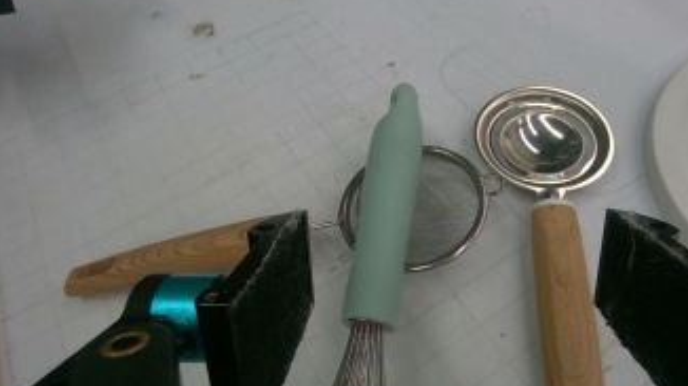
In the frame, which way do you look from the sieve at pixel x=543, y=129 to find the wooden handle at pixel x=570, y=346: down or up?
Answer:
down
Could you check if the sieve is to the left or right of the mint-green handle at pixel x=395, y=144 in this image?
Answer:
right
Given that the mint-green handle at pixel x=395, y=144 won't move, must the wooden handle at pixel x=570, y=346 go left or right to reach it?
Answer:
left
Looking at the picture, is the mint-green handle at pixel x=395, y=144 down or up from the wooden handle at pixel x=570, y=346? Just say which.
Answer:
up
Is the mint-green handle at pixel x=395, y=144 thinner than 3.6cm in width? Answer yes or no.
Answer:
yes
